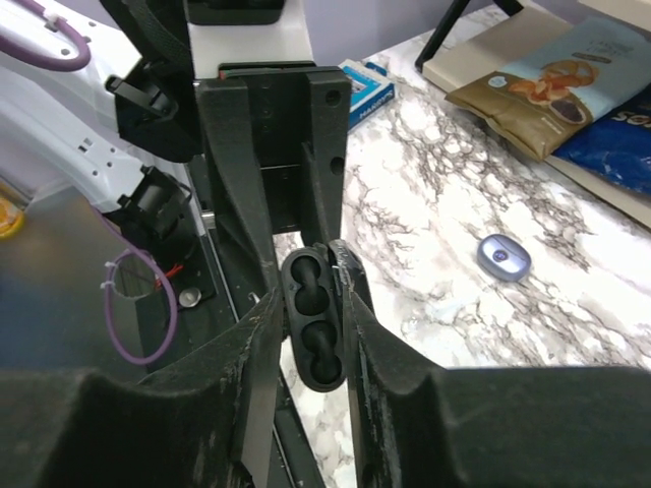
Point [353, 245] or point [452, 54], which one's closer?
[a] point [353, 245]
[b] point [452, 54]
Answer:
a
Point [374, 86] or point [226, 231], which one's closer?
[a] point [374, 86]
[b] point [226, 231]
Answer:
b
Tell me the distance from the camera to point [631, 61].
[a] 21.4 inches
[b] 14.1 inches
Answer:
a
Tell me the distance from the viewpoint to point [375, 287].
[a] 13.6 inches
[b] 20.0 inches
[c] 29.4 inches
[d] 9.2 inches
Answer:
b
Give me the depth of point [440, 289].
[a] 19.3 inches
[b] 4.2 inches
[c] 9.0 inches
[d] 2.0 inches
Answer:
a
Estimate how far point [440, 289] lies from point [226, 231] in the physical scene.
[a] 4.5 inches
[b] 6.5 inches
[c] 9.3 inches
[d] 13.3 inches
Answer:
d
